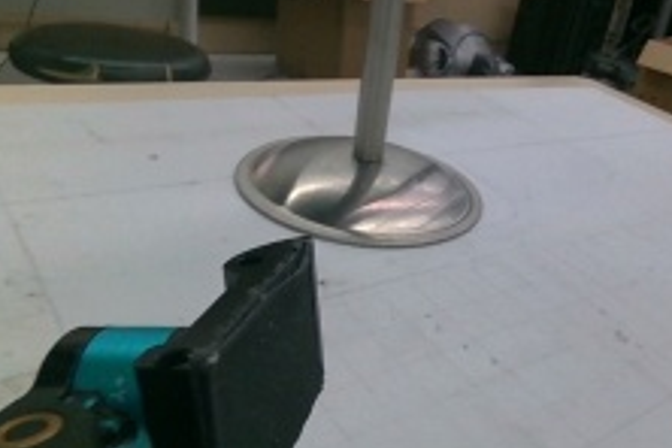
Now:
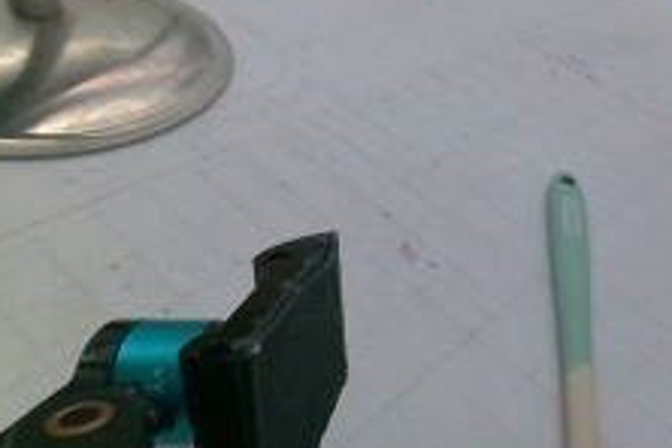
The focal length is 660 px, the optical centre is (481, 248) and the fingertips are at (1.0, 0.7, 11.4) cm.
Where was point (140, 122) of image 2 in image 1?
[428, 233]
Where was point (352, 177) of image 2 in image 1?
[575, 284]
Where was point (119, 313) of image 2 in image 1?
[435, 342]
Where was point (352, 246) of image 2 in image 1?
[580, 326]
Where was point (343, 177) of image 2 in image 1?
[569, 283]
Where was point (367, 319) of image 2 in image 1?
[597, 373]
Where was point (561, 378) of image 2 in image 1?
out of view
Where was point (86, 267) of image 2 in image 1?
[411, 313]
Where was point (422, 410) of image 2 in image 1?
[644, 434]
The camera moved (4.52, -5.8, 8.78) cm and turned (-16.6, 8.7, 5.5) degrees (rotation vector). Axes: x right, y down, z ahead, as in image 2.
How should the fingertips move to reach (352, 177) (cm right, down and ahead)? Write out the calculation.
In image 1: (575, 284)
Lens distortion: small
With the camera's turn undone = (575, 284) rotated by (16.6, -8.7, -5.5) degrees = (469, 86)
Disparity in x = 469 − 352 = 117 px
Pixels from centre = 469 − 481 = -12 px
Depth = (focal length × move right − pixels from centre × move ahead) ÷ disparity = (660 × 4.52 − (-12) × 8.78) ÷ 117 = (2983.2 − (-105.36)) ÷ 117 = 3088.56 ÷ 117 = 26.4 cm
Right of the camera = (x − centre x) × depth ÷ focal length = (352 − 481) × 26.4 ÷ 660 = -5.2 cm
Down from the camera = (y − centre y) × depth ÷ focal length = (177 − 248) × 26.4 ÷ 660 = -2.8 cm
Offset = (right, down, depth) − fingertips = (-5.2, -2.8, 26.4) − (1.0, 0.7, 11.4) = (-6.2, -3.5, 15.0) cm
Between the fingers? no
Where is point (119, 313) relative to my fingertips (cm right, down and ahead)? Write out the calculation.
In image 1: (435, 342)
Lens distortion: small
With the camera's turn undone = (435, 342) rotated by (16.6, -8.7, -5.5) degrees = (332, 158)
Disparity in x = 332 − 119 = 213 px
Pixels from centre = 332 − 481 = -149 px
Depth = (focal length × move right − pixels from centre × move ahead) ÷ disparity = (660 × 4.52 − (-149) × 8.78) ÷ 213 = (2983.2 − (-1308.22)) ÷ 213 = 4291.42 ÷ 213 = 20.1 cm
Right of the camera = (x − centre x) × depth ÷ focal length = (119 − 481) × 20.1 ÷ 660 = -11.0 cm
Down from the camera = (y − centre y) × depth ÷ focal length = (313 − 248) × 20.1 ÷ 660 = 2.0 cm
Offset = (right, down, depth) − fingertips = (-11.0, 2.0, 20.1) − (1.0, 0.7, 11.4) = (-12.0, 1.3, 8.7) cm
Between the fingers? no
